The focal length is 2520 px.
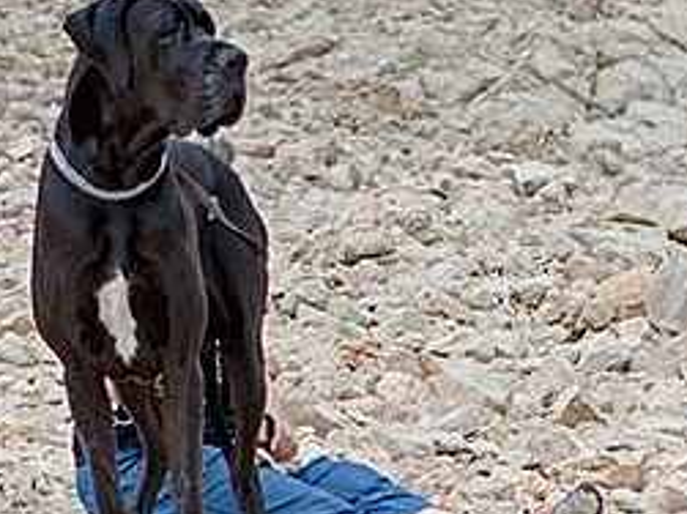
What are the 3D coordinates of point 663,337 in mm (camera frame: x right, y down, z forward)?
(1038, 262, 8160)

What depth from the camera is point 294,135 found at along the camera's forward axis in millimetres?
11543

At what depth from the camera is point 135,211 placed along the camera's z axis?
4.96 m

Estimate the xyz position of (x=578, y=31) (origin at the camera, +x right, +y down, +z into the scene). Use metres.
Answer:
(1.22, -1.17, 13.05)

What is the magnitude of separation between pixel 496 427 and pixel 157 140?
211 cm

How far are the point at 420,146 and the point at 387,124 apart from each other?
0.35 m

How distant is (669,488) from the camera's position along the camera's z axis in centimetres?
600

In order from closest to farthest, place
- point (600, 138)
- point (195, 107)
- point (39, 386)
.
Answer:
point (195, 107) < point (39, 386) < point (600, 138)

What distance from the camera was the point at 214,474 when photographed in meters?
5.50

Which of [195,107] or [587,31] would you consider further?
[587,31]

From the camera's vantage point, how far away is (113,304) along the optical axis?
197 inches

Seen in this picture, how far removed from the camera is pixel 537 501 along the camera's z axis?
6097 mm

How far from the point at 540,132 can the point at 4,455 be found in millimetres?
5908

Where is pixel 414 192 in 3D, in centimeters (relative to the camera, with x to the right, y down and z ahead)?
(30, -27, 1064)

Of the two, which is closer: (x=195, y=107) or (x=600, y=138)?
(x=195, y=107)

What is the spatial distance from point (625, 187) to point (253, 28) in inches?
115

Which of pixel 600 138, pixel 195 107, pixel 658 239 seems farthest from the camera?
pixel 600 138

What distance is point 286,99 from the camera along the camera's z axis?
477 inches

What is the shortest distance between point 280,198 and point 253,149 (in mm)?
710

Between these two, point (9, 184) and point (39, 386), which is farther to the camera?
point (9, 184)

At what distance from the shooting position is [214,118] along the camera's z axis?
16.3ft

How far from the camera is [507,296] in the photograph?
8.87 metres

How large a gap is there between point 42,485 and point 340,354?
6.50 ft
